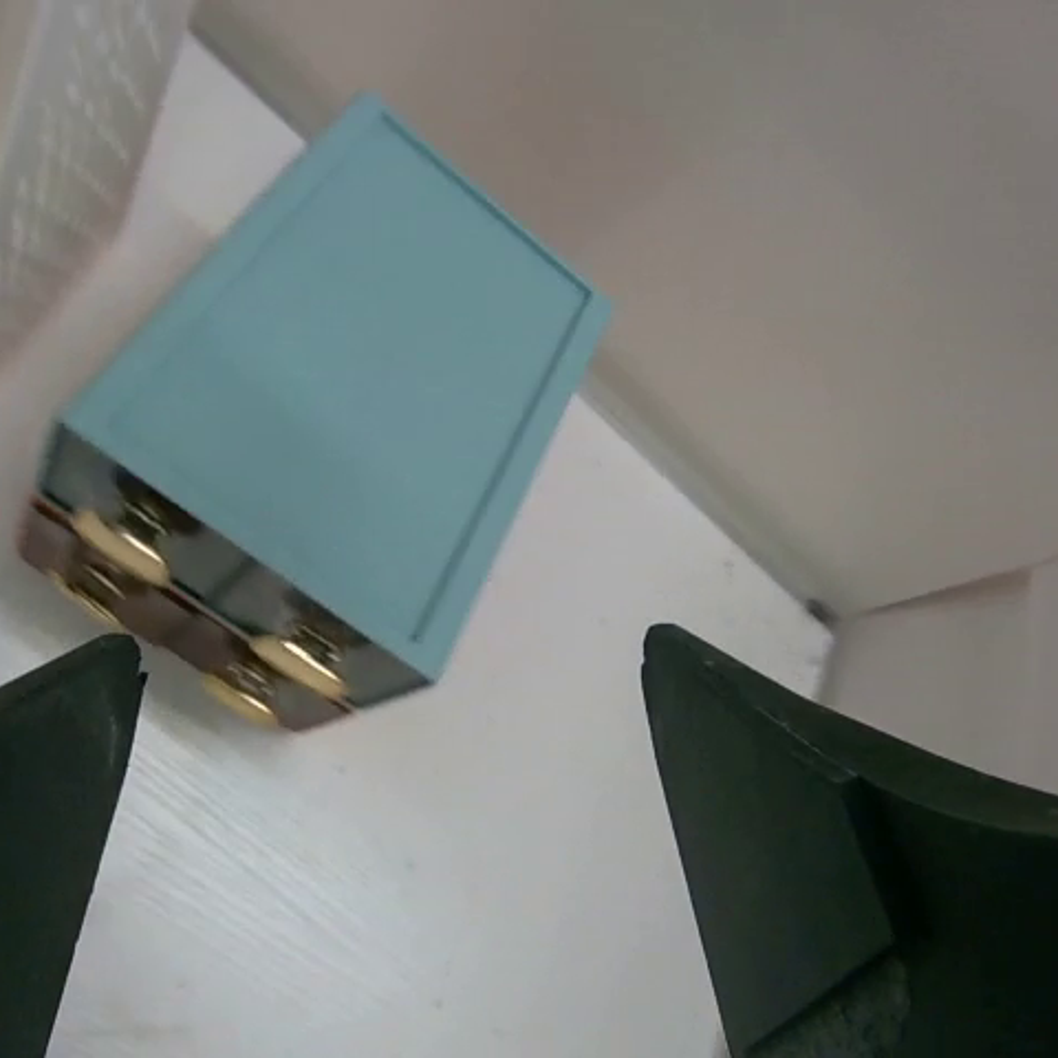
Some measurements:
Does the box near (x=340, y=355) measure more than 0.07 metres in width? yes
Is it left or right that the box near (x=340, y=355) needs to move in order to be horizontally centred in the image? right
